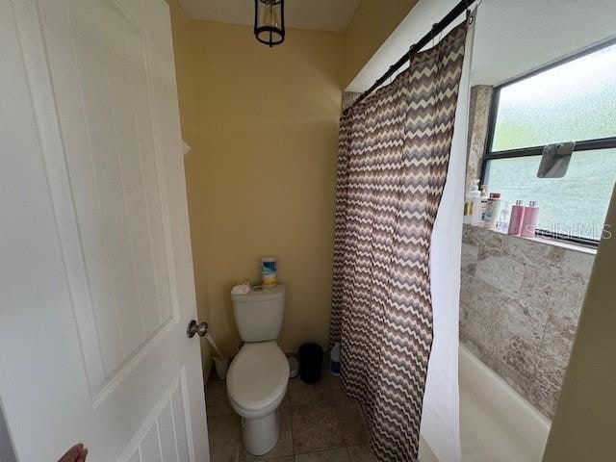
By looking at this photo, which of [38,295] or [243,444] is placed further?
[243,444]

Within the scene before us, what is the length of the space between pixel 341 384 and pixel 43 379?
1.78 m

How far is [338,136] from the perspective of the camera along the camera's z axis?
5.85ft

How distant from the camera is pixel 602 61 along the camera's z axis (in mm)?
1013

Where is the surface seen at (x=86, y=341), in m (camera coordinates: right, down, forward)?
(-0.45, 0.22, 0.49)

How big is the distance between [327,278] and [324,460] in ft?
3.57

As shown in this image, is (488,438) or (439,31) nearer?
(439,31)

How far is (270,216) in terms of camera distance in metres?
1.82

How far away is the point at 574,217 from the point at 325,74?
1.60m

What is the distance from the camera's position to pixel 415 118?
3.11ft

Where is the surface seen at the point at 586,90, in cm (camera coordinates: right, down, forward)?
(122, -61, 106)

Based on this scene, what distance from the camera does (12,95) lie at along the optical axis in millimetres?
362

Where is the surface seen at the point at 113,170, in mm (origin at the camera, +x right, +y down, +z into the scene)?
(-459, -142, 573)

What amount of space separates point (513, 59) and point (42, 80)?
1746 millimetres

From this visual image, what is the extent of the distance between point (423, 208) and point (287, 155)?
1095mm

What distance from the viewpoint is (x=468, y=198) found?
1471 mm

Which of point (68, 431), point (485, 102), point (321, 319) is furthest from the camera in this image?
point (321, 319)

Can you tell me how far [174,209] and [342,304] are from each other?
1357mm

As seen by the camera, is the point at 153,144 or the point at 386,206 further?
the point at 386,206

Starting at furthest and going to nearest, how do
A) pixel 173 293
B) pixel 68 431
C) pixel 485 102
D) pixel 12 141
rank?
1. pixel 485 102
2. pixel 173 293
3. pixel 68 431
4. pixel 12 141

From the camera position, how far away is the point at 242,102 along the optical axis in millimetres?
1646

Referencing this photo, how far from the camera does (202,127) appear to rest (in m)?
1.63

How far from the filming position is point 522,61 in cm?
120
